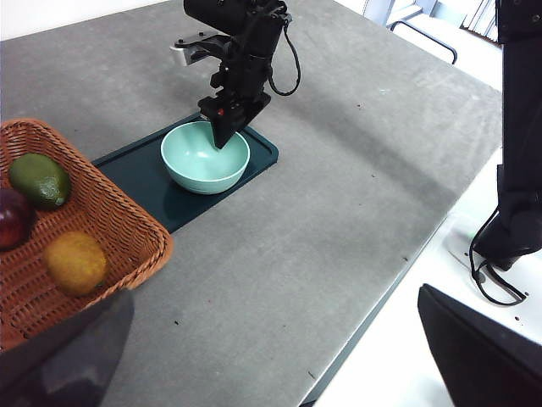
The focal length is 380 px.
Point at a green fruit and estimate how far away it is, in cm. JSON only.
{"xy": [39, 180], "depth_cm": 44.5}
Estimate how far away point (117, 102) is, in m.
0.649
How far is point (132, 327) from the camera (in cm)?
41.7
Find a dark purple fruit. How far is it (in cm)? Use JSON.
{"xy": [14, 217], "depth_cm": 41.2}
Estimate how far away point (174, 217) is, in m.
0.516
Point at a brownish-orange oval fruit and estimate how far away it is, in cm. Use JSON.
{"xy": [74, 264], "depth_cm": 39.3}
